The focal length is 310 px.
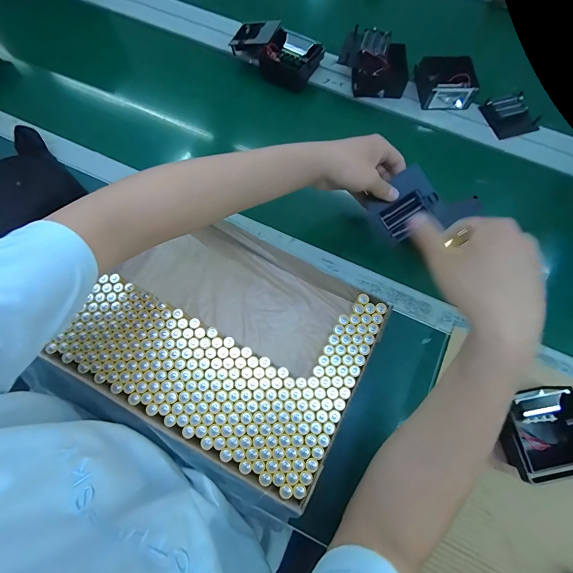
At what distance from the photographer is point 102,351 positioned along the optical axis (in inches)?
14.61

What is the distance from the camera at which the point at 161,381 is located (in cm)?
36.0

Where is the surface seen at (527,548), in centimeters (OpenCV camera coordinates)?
(28.7, 31.1, 36.5)

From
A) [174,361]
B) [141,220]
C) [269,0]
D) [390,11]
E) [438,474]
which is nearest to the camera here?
[438,474]

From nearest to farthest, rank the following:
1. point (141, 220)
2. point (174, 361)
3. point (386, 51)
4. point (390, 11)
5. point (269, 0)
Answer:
point (141, 220), point (174, 361), point (386, 51), point (390, 11), point (269, 0)

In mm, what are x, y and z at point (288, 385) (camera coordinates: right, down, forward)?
(2, 115, 357)

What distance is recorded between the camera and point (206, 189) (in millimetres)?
338

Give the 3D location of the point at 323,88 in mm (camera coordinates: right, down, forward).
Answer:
(70, -375, 582)

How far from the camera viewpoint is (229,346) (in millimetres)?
370

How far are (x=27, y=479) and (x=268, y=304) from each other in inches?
11.40

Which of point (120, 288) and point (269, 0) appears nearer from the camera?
point (120, 288)

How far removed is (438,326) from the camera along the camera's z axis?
1.405 ft

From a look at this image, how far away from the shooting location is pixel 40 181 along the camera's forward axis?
48.3 cm

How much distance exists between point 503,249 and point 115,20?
83.9cm

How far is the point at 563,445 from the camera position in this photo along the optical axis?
36.4cm

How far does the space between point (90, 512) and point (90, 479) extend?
23mm

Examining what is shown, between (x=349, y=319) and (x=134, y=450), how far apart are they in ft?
0.927

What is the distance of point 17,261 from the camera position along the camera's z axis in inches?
9.30

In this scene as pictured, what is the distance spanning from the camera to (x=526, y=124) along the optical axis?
1.788 feet

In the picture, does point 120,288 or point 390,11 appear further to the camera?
point 390,11

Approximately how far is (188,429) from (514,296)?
0.339 metres

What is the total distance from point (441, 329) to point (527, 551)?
0.887ft
